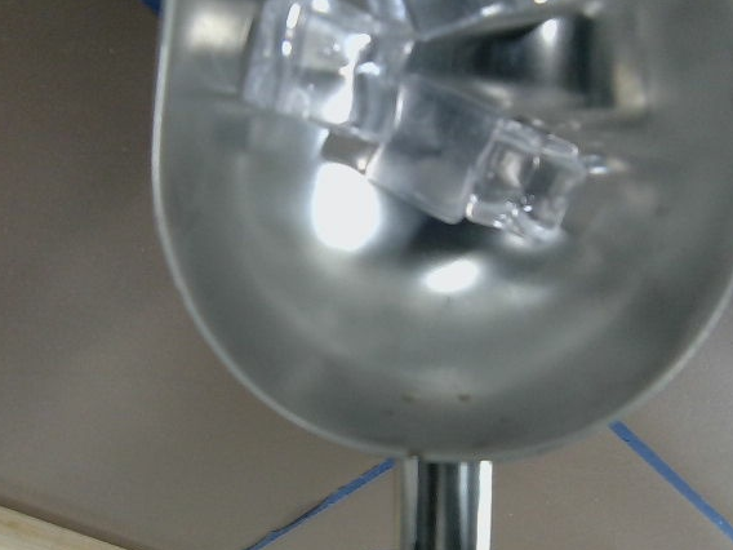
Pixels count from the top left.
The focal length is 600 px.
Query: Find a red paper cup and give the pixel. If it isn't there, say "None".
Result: None
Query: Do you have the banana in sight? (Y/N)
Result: N
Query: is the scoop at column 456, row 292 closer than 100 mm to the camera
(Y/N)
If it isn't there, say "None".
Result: N
